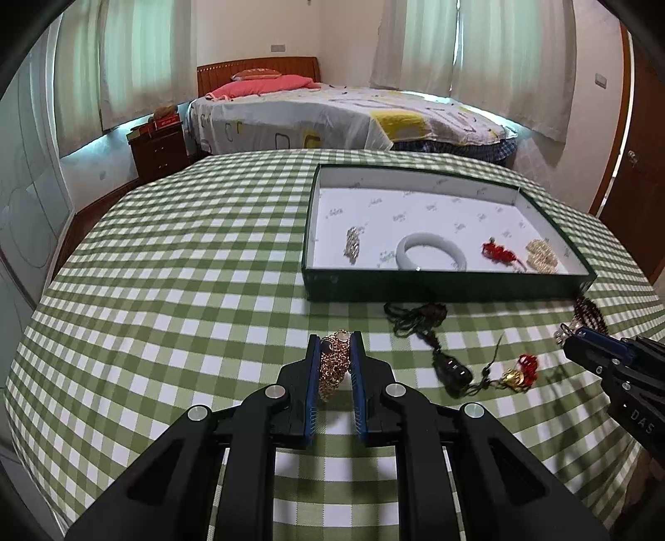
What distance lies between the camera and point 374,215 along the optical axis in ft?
0.936

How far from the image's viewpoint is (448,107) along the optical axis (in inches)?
46.18

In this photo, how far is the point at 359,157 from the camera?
45.0 centimetres

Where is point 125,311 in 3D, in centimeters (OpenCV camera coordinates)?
(-19.6, 3.1, 17.7)

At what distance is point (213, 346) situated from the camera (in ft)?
0.534

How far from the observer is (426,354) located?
16.4 cm

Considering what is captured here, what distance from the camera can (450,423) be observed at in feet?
0.203

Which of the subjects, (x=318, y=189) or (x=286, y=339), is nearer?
(x=286, y=339)

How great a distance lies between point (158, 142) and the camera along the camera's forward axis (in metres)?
1.391

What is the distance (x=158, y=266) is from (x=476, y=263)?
330 mm

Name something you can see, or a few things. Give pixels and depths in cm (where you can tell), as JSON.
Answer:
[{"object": "dark cord pendant", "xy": [450, 368]}, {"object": "white bangle", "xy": [430, 251]}, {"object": "red knot", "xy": [498, 253], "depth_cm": 23.2}, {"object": "gold chain", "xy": [333, 366]}, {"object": "tray", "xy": [437, 286], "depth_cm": 18.2}]

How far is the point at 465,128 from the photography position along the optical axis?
0.885 metres

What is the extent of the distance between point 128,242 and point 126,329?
160 millimetres

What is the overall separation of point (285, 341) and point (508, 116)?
1859 millimetres

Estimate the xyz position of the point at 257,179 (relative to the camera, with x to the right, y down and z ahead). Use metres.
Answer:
(-0.122, -0.154, 0.365)

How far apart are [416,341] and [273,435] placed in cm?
13.5

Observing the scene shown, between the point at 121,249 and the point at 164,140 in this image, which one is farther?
the point at 164,140

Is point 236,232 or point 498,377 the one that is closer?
point 498,377
